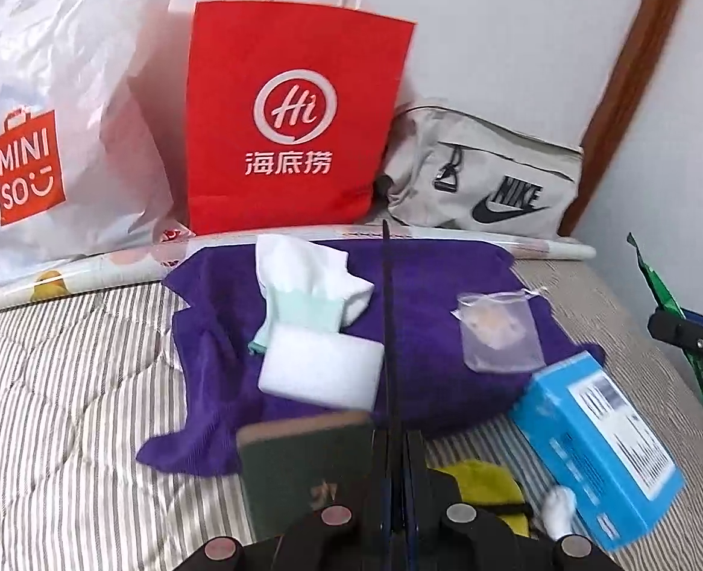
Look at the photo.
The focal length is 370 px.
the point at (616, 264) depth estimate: 627 mm.
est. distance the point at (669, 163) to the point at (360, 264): 625 mm.
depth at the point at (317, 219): 453 mm.
